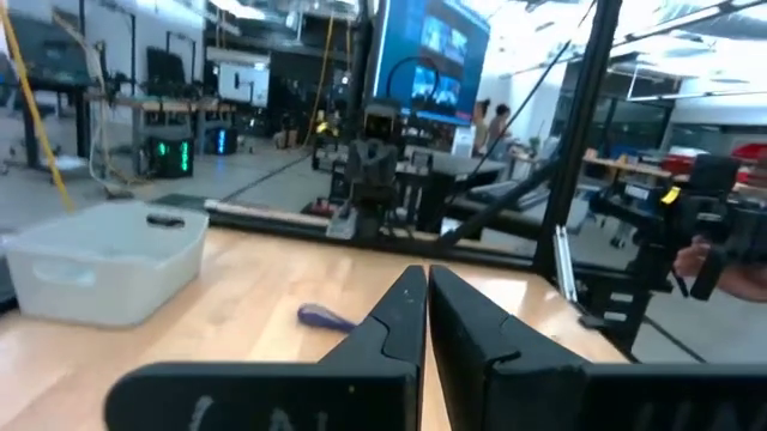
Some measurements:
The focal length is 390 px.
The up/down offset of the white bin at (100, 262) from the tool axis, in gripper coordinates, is 11 cm down.
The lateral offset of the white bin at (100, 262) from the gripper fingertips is 29 cm left.
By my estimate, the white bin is 38 cm from the camera.
